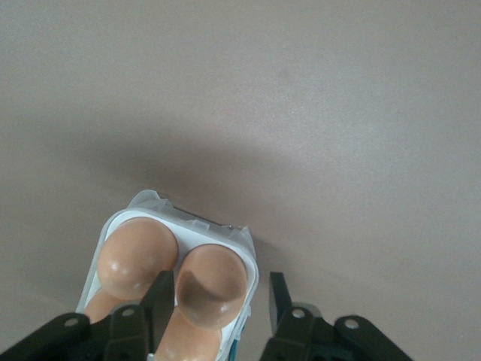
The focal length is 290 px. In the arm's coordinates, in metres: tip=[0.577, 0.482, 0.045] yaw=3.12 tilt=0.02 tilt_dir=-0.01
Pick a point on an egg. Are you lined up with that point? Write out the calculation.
Egg: pixel (211, 279)
Spot straight below the gripper: (223, 287)
Offset right in the image ≈ -0.005 m
Offset up in the image ≈ 0.008 m
Image right, in the arm's axes = (cos(yaw), sin(yaw)) = (cos(3.12), sin(3.12)) = (-1.000, 0.022)
Image up, in the arm's axes = (-sin(yaw), cos(yaw)) = (-0.022, -1.000)
Move = offset right · image right + offset up · image up = -0.005 · (-1.000, 0.022) + 0.008 · (-0.022, -1.000) = (0.005, -0.008) m
New position = tip + move = (0.577, 0.482) + (0.005, -0.008) = (0.582, 0.474) m
Distance to move = √(0.005² + (-0.008)²) = 0.009 m
Lined up (within 0.02 m)? 0.009 < 0.02, so yes
